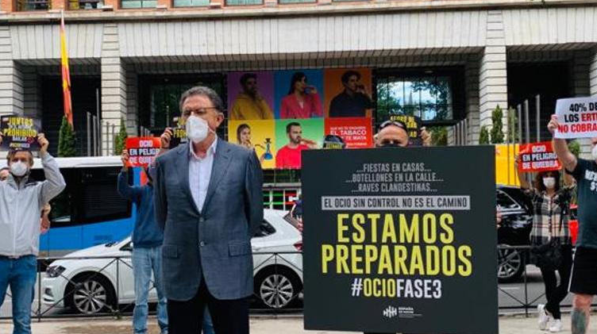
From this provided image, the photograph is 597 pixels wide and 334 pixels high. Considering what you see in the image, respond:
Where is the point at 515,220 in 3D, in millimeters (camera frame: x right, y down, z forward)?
(4406, 1095, 16721)

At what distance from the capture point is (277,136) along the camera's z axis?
120 feet

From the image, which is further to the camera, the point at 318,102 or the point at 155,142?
the point at 318,102

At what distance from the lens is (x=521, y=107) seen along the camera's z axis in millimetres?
39066

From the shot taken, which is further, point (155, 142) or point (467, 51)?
point (467, 51)

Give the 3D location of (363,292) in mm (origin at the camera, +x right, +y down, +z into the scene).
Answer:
(416, 812, 5260)

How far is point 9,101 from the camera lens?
114 feet

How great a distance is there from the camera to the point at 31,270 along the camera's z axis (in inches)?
277

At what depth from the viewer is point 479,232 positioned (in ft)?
16.9

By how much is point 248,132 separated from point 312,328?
3153cm

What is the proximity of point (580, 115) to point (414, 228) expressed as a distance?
264 centimetres

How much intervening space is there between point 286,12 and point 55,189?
1128 inches

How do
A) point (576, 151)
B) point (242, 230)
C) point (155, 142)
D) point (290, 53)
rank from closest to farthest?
1. point (242, 230)
2. point (155, 142)
3. point (576, 151)
4. point (290, 53)

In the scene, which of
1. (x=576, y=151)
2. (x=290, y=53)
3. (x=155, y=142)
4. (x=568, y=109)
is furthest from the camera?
(x=290, y=53)

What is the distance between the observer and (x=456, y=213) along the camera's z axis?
518 cm

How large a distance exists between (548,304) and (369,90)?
1101 inches

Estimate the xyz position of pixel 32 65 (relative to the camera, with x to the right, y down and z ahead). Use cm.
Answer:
(-1221, -466, 3592)

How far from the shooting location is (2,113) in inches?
1368

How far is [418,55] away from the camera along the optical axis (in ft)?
120

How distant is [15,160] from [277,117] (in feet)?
98.8

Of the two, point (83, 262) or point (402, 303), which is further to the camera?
point (83, 262)

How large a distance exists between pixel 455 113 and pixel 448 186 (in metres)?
34.4

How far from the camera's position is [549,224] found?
1017 cm
